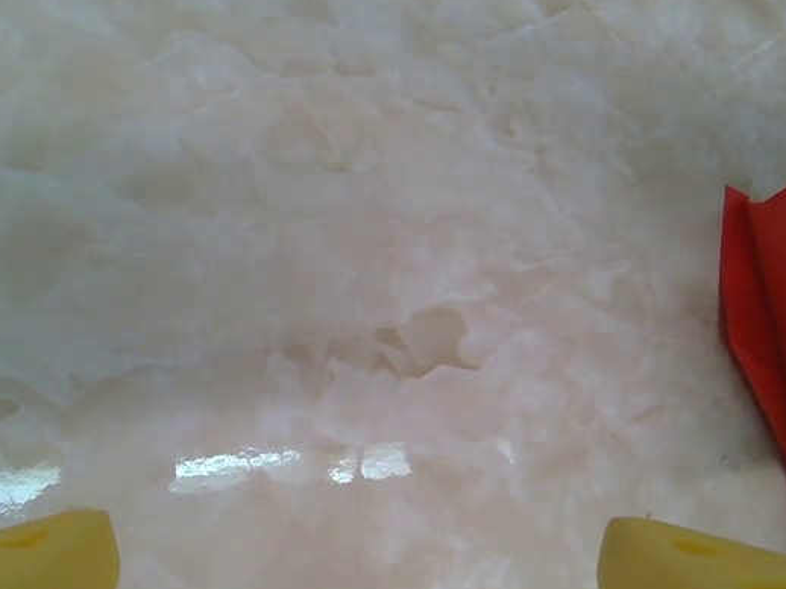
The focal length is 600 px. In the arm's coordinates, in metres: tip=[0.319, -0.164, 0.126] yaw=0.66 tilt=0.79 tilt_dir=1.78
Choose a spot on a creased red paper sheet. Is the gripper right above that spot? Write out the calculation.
Creased red paper sheet: at (783, 293)
Where the gripper would land: (219, 504)
Gap right in the picture ≈ 0.261 m
Gap up in the picture ≈ 0.094 m
Picture right, in the arm's axes = (cos(yaw), sin(yaw)) = (cos(0.66), sin(0.66)) = (0.790, 0.613)
Picture up, in the arm's axes = (-sin(yaw), cos(yaw)) = (-0.613, 0.790)
Move = gap right * picture right + gap up * picture up = 0.261 * (0.790, 0.613) + 0.094 * (-0.613, 0.790) = (0.149, 0.234) m
New position = tip + move = (0.319, -0.164) + (0.149, 0.234) = (0.468, 0.070) m
Distance to move = sqrt(0.149^2 + 0.234^2) = 0.277 m
Lined up (within 0.02 m)? 0.277 >= 0.02, so no
